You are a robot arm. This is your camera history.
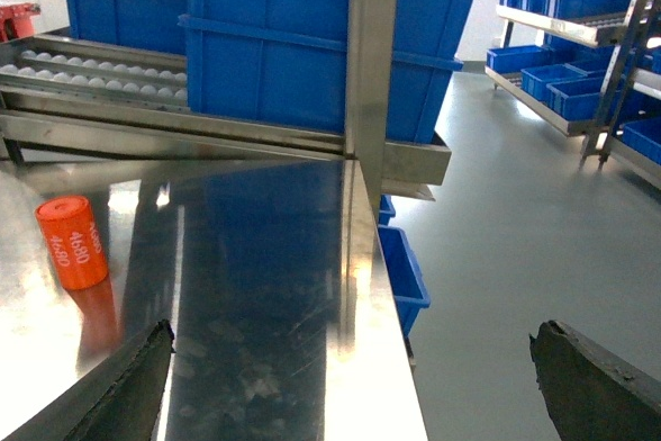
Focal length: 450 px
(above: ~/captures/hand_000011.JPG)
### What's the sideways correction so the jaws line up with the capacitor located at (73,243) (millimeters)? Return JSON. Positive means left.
{"left_mm": 236}

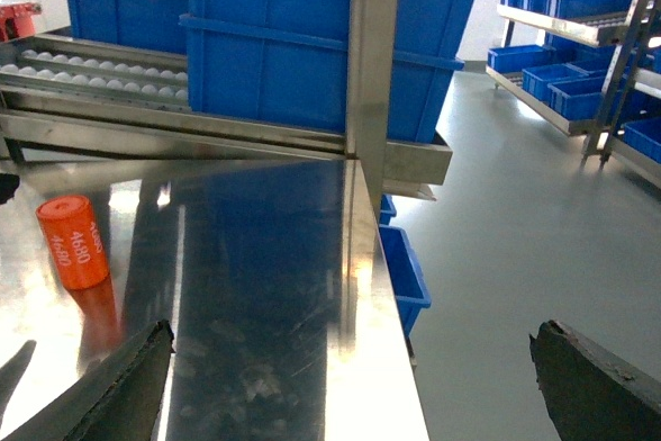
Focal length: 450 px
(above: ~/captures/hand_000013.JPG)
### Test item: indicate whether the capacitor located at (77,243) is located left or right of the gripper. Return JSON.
{"value": "left"}

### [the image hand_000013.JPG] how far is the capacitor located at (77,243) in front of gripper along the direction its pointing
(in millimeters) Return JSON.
{"value_mm": 280}

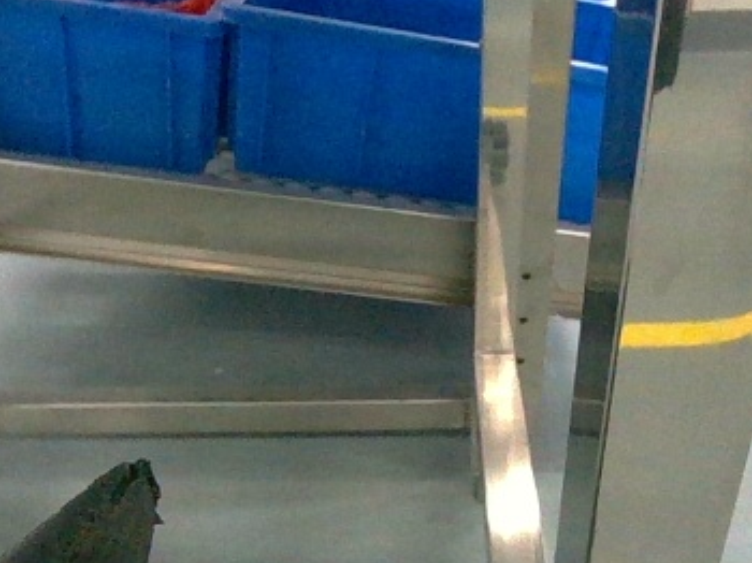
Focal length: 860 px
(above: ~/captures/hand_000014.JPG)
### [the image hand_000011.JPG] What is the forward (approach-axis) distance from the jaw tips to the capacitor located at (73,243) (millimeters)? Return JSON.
{"value_mm": 279}

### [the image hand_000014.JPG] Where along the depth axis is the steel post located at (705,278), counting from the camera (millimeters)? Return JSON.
{"value_mm": 185}

